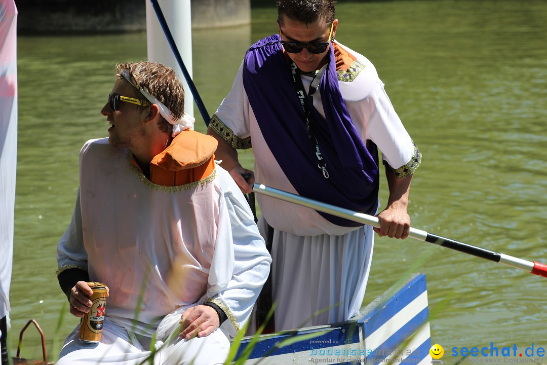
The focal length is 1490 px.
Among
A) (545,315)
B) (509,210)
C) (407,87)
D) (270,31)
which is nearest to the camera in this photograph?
(545,315)

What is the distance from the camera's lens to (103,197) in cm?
539

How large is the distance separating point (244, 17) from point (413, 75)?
19.3 m

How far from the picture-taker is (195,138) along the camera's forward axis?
5.30 meters

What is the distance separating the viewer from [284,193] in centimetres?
596

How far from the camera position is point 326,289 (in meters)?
6.55

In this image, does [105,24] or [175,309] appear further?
[105,24]

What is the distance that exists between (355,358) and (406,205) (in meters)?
0.67

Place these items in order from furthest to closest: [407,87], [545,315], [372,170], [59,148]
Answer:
[407,87] > [59,148] > [545,315] > [372,170]

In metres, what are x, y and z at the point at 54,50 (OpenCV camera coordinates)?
(-5.09, -3.06, 34.72)

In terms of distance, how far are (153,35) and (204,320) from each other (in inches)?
117

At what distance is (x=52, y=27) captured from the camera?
41.5 meters

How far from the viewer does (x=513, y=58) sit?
94.9 ft

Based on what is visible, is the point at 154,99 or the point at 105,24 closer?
the point at 154,99

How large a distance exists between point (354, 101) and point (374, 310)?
84 centimetres

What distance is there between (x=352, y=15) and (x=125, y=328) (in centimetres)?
4402

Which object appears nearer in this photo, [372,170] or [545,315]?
[372,170]

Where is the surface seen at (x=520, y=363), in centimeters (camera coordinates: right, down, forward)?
(139, 102, 837)

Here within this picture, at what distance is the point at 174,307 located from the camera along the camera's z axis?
17.5 ft

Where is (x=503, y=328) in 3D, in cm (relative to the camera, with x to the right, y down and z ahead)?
(149, 95, 965)

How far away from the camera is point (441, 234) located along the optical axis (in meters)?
12.9

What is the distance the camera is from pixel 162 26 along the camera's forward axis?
7.00 metres

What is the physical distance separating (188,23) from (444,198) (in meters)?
7.11
